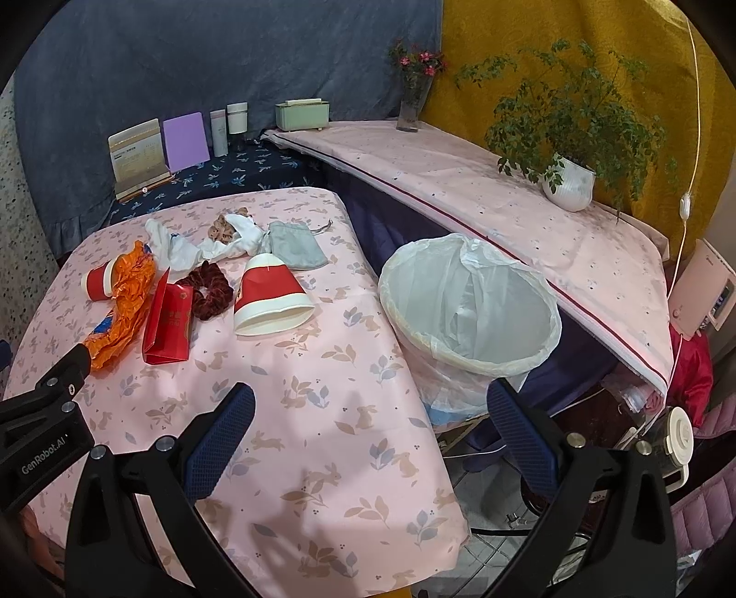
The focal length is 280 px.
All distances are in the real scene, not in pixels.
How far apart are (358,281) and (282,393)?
0.554 feet

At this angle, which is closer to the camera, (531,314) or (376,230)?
(531,314)

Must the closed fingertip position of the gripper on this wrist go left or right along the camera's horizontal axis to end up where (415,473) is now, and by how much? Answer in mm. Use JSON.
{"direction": "right", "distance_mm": 37}

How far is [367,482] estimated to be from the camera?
193mm

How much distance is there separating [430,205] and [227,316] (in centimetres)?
39.6

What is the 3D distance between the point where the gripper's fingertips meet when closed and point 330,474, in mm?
129

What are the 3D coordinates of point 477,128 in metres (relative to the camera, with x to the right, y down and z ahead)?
(0.457, -0.718, 0.972)

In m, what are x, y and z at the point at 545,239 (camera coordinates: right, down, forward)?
(0.334, -0.112, 0.451)

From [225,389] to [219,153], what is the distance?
3.305ft

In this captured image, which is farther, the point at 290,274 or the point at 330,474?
the point at 290,274

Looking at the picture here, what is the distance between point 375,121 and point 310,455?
1285 millimetres

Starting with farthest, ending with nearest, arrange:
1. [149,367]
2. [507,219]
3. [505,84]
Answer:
[505,84] → [507,219] → [149,367]

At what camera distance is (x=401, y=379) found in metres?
0.264

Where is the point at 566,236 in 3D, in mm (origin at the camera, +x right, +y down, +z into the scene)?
(419, -132, 483)

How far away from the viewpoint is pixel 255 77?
2.524 ft

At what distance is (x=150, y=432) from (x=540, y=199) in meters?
0.890

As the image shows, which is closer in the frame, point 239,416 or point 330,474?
point 239,416

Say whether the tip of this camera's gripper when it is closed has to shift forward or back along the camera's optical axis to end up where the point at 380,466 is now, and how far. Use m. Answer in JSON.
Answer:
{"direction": "forward", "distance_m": 0.075}

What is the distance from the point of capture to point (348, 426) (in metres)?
0.228

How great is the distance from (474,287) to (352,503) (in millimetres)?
382

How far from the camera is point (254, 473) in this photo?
0.187 meters

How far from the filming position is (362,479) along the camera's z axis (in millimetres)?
195

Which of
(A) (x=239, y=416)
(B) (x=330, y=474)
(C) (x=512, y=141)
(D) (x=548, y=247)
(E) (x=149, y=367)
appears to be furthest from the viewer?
(C) (x=512, y=141)

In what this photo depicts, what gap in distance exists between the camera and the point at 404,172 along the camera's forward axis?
22.49 inches

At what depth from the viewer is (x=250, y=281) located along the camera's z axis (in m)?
0.293

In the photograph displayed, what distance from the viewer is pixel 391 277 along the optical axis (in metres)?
0.363

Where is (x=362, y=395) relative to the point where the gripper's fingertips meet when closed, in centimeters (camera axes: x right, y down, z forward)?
(-0.7, 5.3, 12.2)
